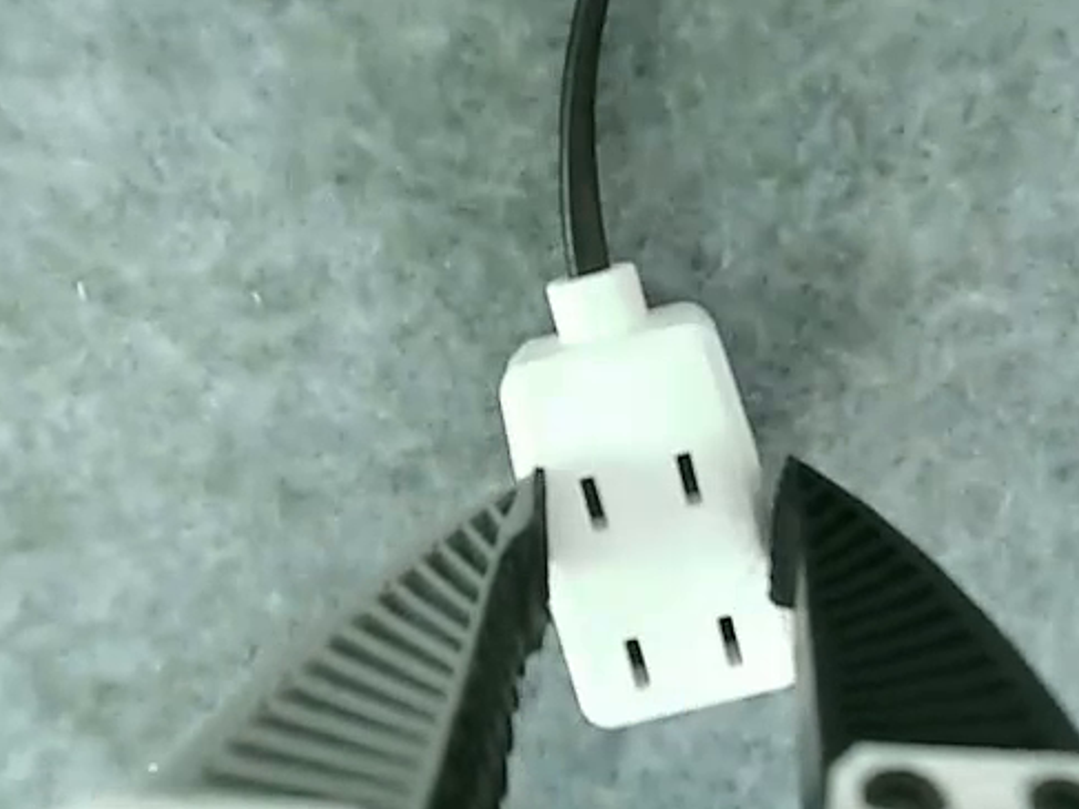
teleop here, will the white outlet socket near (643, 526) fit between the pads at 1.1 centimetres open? nope
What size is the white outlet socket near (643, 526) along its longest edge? 5.3 centimetres
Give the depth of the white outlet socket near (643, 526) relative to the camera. 11.7 centimetres
